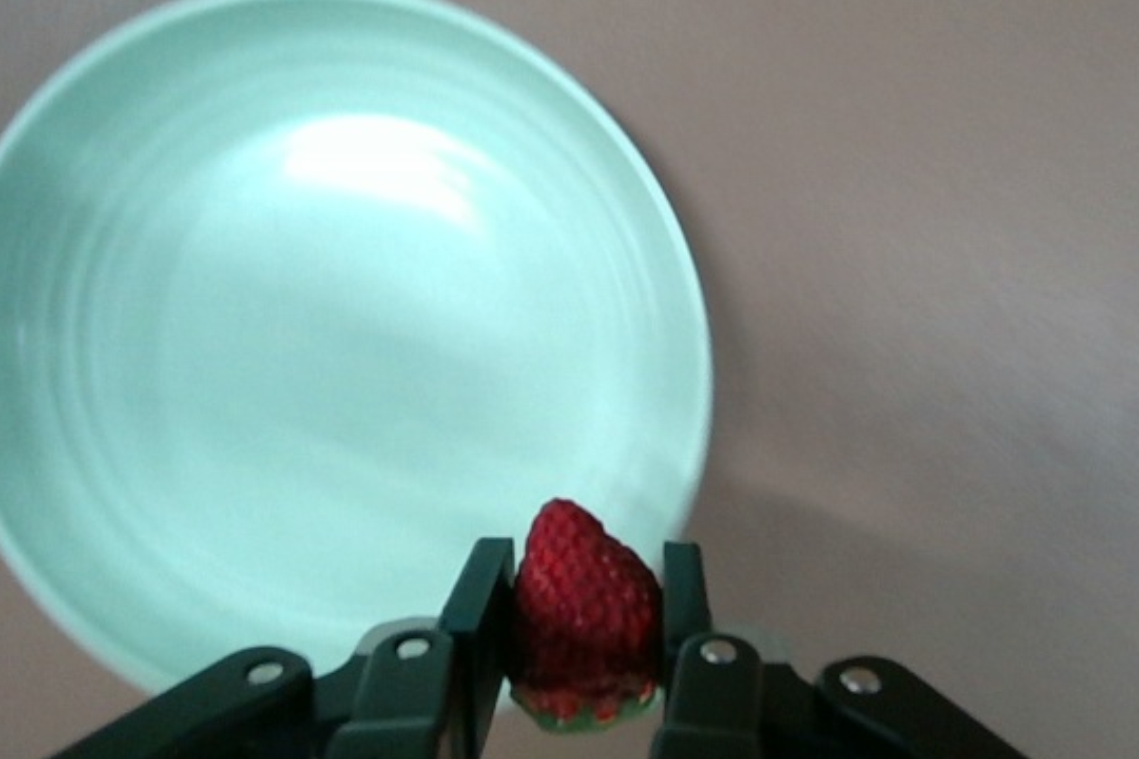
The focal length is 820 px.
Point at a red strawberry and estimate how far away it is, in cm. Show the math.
Position in the image: (585, 614)
Edge pixels: (586, 511), (586, 728)
Span in pixels = 728 − 511 = 217 px
True span ≈ 3.6 cm
Depth = focal length × true span / span in pixels = 820 × 3.6 / 217 = 13.6 cm
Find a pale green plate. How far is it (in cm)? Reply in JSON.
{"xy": [317, 325], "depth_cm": 22.9}
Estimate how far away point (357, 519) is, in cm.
23.5
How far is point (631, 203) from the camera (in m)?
0.21
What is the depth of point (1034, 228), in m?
0.23
